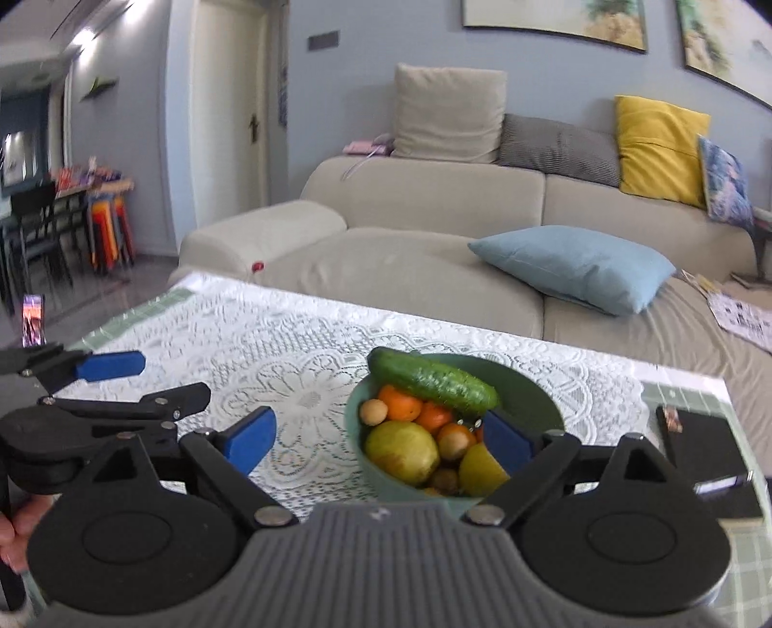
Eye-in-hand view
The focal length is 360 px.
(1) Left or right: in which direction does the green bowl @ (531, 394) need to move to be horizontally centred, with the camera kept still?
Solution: left
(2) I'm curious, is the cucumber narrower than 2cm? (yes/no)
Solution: no
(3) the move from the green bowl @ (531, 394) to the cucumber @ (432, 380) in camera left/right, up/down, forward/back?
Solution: 10.6cm to the left; 1.9cm up; 1.5cm back
